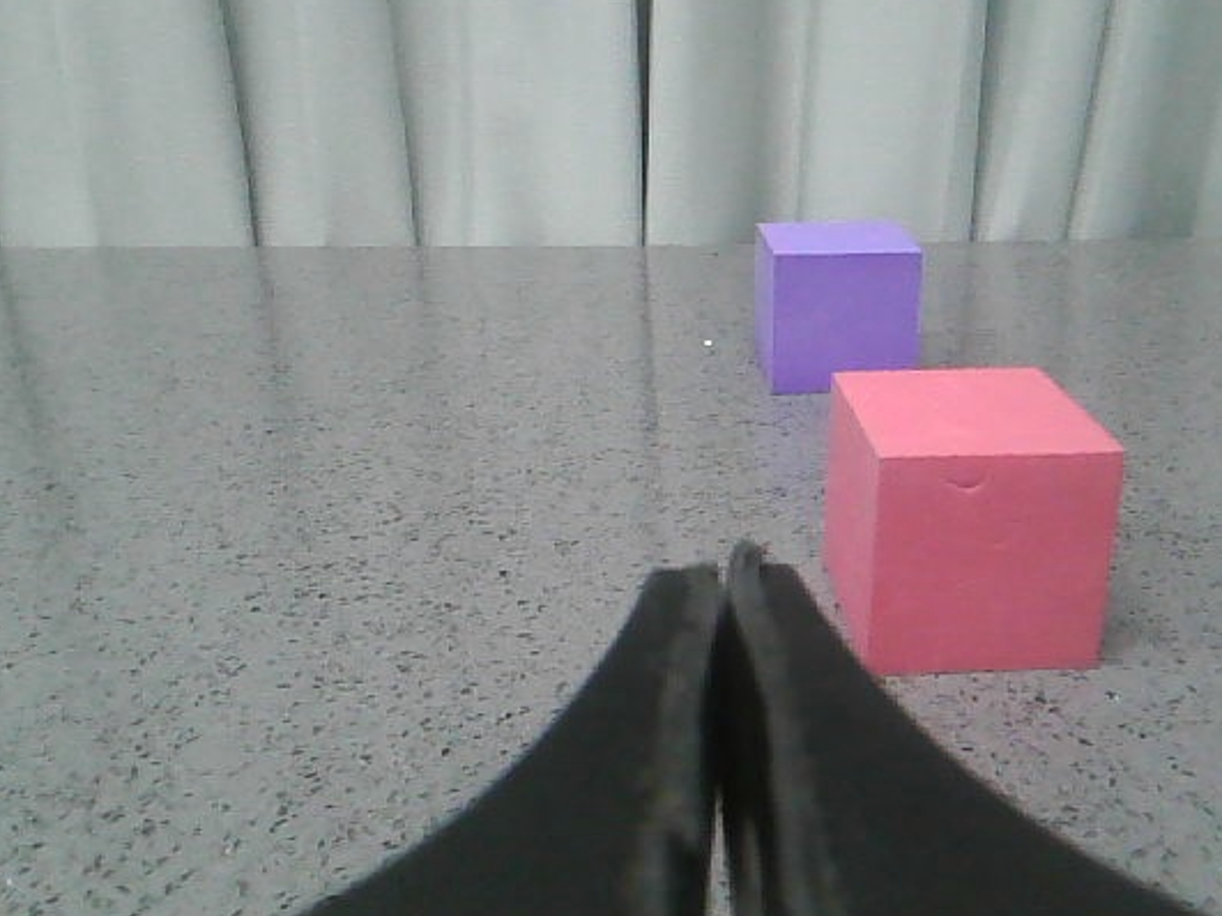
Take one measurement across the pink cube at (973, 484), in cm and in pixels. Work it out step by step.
Actual size ~ 8.2 cm
Endpoints: (973, 369), (973, 668)
Size in pixels = 668 - 369 = 299 px
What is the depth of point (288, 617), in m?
0.309
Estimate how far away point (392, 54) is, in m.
0.683
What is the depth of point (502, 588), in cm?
32.4
